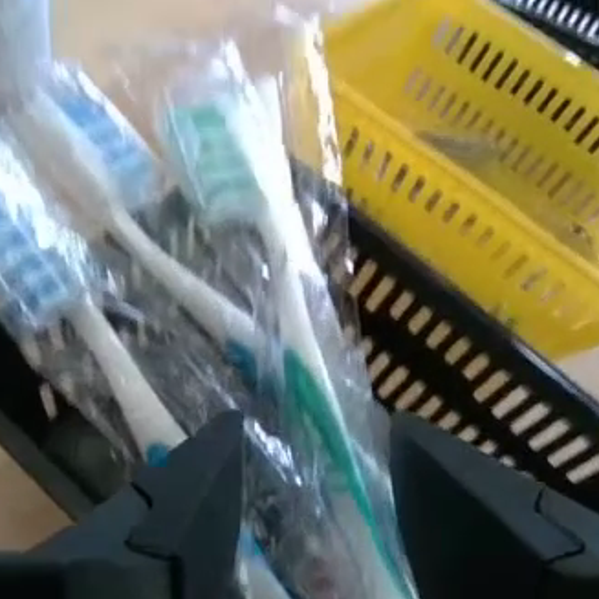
Q: To get to the wrapped toothbrush at (264, 328), must the basket at (530, 438) move right or left in the picture?
A: left
Q: Direction in the image for moving the basket at (530, 438) to the wrapped toothbrush at (264, 328)? Answer up or down.
A: up
Q: Picture the gripper moving 5 in forward the way it points: would its fingertips end up past the basket at (530, 438)? True or false?
A: true
